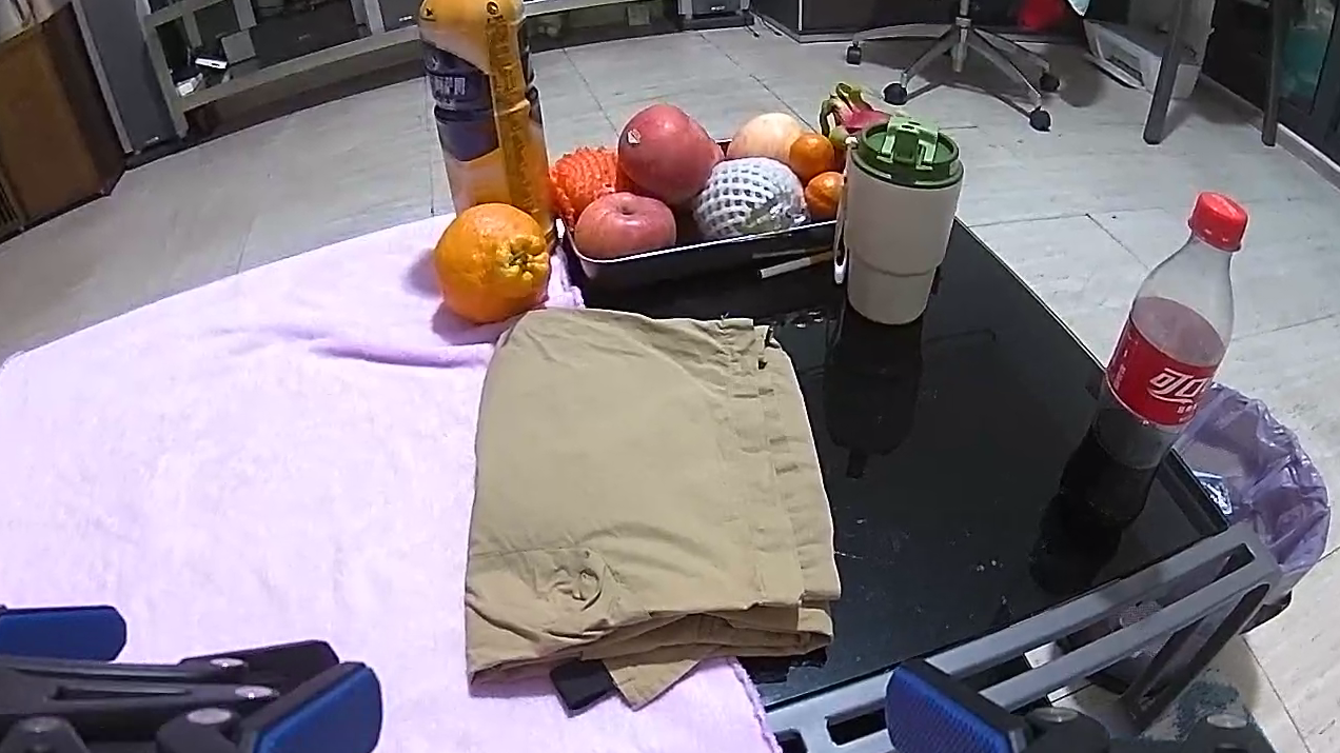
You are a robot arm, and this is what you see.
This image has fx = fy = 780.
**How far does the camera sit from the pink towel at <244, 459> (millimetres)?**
Somewhere near 542 millimetres.

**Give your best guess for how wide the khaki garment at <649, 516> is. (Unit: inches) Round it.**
I'd put it at 8 inches.

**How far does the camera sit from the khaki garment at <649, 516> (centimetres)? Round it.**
Somewhere near 44 centimetres.

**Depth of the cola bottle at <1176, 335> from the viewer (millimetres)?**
It's about 330 millimetres away.

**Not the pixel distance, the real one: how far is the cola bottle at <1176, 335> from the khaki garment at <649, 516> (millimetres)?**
I'd say 307 millimetres.

